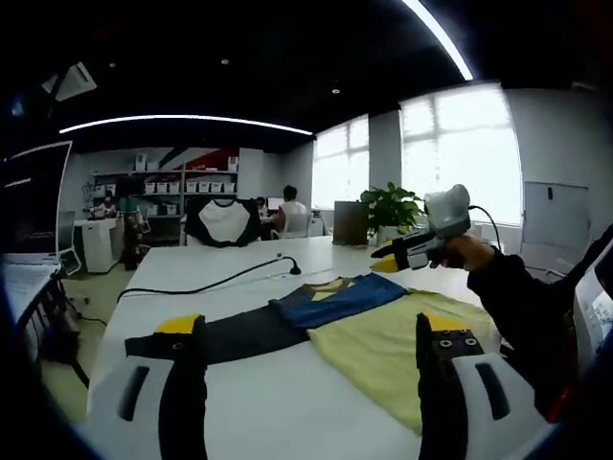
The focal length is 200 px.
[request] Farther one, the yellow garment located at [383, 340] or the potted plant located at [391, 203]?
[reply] That would be the potted plant.
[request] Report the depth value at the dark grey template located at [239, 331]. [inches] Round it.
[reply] I'd estimate 12 inches.
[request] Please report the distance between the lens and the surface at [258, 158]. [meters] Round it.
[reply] 5.22 meters.
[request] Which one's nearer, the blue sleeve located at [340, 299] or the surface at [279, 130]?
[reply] The blue sleeve located at [340, 299] is closer.
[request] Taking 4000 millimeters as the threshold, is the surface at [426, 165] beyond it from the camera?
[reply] no
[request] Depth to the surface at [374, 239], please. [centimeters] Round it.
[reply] The surface at [374, 239] sits about 127 centimeters away.
